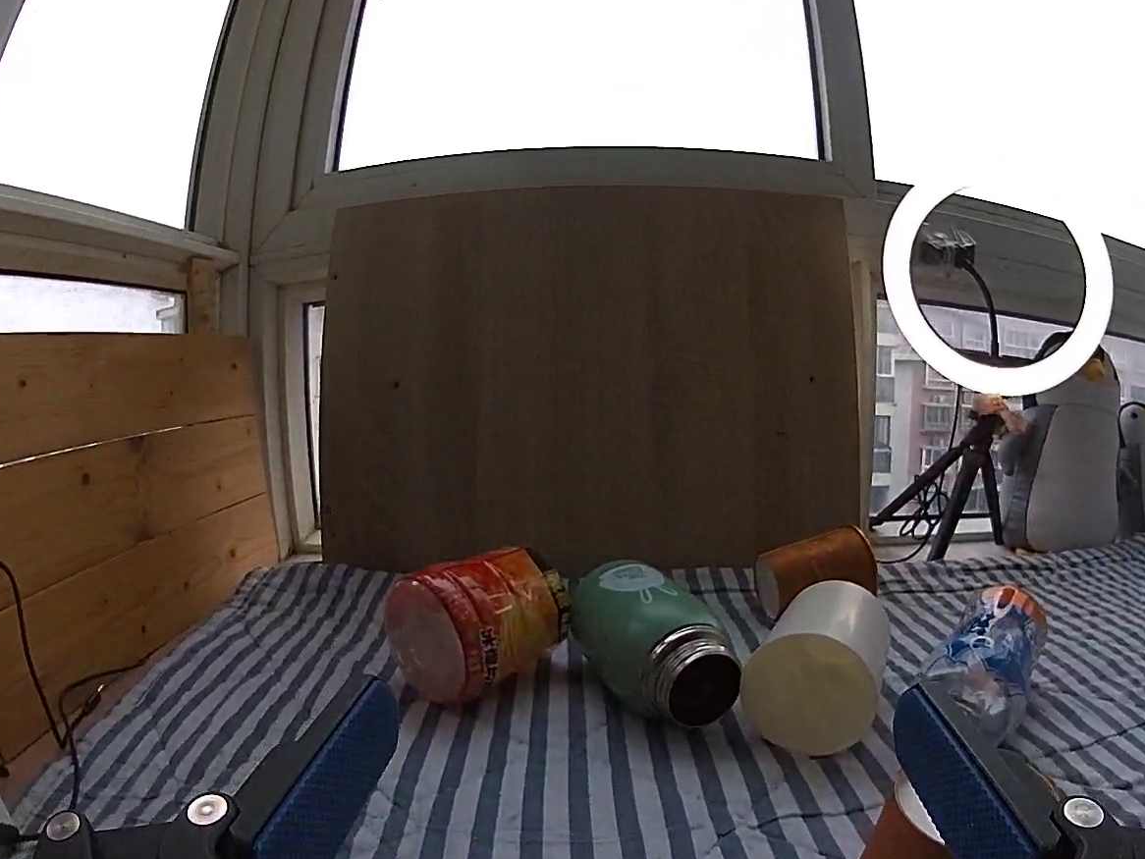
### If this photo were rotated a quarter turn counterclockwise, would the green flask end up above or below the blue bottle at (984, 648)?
Below.

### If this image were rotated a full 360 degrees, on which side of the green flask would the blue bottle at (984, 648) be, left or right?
Right.

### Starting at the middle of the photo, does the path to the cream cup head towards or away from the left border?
Away from.

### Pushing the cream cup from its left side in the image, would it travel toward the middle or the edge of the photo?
The edge.

